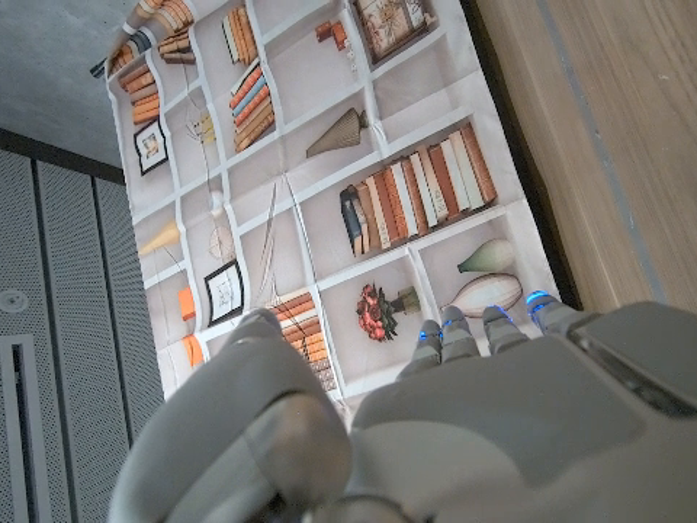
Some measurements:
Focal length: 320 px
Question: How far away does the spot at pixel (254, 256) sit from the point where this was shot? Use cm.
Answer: 68 centimeters

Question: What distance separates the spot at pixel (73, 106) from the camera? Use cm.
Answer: 128 centimeters

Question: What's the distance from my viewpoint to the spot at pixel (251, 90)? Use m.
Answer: 0.73 meters

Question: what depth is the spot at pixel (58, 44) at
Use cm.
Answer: 107 centimeters

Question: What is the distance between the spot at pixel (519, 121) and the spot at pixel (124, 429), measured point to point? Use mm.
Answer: 1566 millimeters

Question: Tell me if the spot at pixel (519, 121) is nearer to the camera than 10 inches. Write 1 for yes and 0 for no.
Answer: 0

